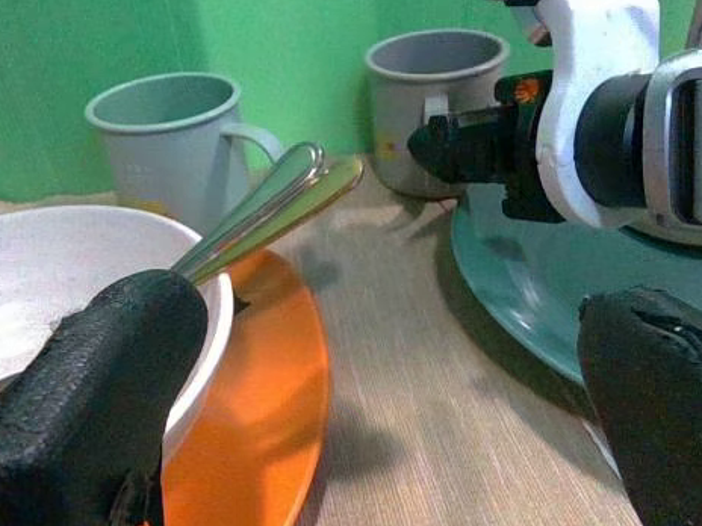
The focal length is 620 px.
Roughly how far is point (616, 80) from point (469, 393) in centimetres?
12.7

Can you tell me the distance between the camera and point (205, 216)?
33.4 cm

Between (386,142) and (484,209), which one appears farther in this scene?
(386,142)

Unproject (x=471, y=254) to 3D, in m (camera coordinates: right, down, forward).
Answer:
(0.055, -0.004, 0.282)

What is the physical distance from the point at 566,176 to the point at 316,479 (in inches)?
5.47

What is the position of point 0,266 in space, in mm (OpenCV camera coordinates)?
(-142, 2, 243)

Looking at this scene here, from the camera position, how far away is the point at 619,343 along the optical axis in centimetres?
9.0

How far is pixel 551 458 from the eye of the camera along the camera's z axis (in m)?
0.218

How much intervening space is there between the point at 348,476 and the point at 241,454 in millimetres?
39

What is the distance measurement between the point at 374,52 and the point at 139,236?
0.206 metres

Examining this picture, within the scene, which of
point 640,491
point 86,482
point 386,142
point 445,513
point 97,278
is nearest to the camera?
point 86,482

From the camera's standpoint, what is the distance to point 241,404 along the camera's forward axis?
24.1cm

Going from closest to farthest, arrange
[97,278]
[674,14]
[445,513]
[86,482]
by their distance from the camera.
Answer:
1. [86,482]
2. [445,513]
3. [97,278]
4. [674,14]

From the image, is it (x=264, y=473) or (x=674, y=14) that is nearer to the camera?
(x=264, y=473)

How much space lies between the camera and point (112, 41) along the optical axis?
0.367 metres

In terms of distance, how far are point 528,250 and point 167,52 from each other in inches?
9.76

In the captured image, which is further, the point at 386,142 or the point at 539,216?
the point at 386,142

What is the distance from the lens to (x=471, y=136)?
24.9cm

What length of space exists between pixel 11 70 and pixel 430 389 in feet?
1.030

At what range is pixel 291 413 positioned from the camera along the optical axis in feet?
0.759

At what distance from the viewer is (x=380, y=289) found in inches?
11.96

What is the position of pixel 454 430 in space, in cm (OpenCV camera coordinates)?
(3.9, 6.3, 23.1)

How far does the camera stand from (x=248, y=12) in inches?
14.75
